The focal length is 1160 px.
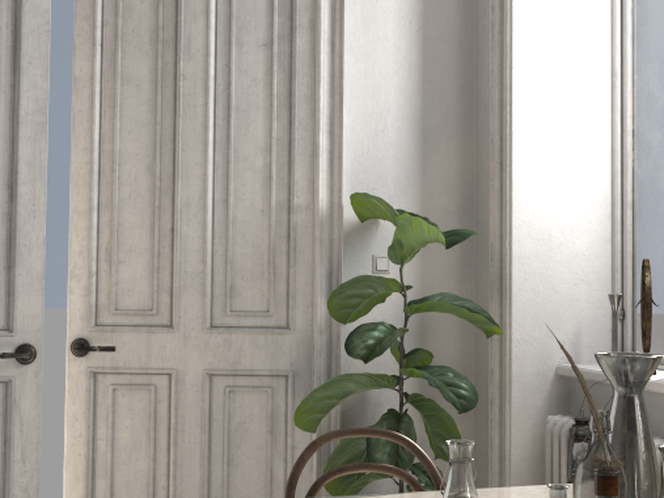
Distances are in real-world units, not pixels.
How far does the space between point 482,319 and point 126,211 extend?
5.16 ft

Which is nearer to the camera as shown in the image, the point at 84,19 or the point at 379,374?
the point at 379,374

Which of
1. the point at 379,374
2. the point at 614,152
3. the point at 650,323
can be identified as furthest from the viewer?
the point at 614,152

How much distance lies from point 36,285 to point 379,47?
5.61 feet

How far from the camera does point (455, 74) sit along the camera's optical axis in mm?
5009

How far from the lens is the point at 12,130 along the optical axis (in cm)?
451

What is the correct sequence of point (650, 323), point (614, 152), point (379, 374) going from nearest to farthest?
point (650, 323) < point (379, 374) < point (614, 152)

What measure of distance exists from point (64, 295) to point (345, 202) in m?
41.6

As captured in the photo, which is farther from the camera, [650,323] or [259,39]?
[259,39]

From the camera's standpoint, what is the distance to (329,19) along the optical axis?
4839mm

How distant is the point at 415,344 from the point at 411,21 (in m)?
1.38

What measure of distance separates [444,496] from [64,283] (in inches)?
1743

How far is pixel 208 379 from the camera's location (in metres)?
4.87

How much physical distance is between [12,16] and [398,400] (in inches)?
86.4

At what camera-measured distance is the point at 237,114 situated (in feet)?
16.0

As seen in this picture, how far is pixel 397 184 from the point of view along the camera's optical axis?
16.1 feet

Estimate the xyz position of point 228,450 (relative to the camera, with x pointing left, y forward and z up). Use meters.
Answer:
(0.43, 4.86, -0.83)

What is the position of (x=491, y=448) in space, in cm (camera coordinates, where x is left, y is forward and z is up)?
(-65, 474, -81)

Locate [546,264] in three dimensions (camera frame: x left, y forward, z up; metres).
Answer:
(-0.88, 4.71, -0.06)

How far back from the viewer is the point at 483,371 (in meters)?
4.91

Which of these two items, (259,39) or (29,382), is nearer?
(29,382)

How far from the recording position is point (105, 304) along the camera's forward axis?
194 inches

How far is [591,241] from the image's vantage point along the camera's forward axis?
4.77 m
